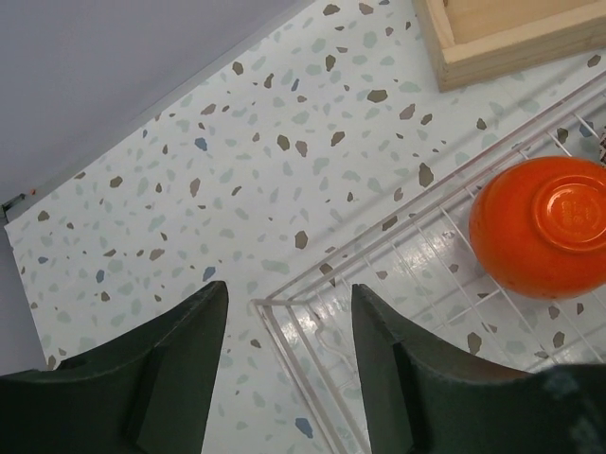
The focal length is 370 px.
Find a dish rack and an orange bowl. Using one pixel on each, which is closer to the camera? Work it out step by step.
Dish rack: pixel (413, 257), depth ≈ 35.4 cm
Orange bowl: pixel (537, 219), depth ≈ 23.2 cm
Comparison: 23.2 < 35.4
Closer to the camera: orange bowl
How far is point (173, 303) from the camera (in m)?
0.409
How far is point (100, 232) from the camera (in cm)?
45.2
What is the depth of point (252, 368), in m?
0.373
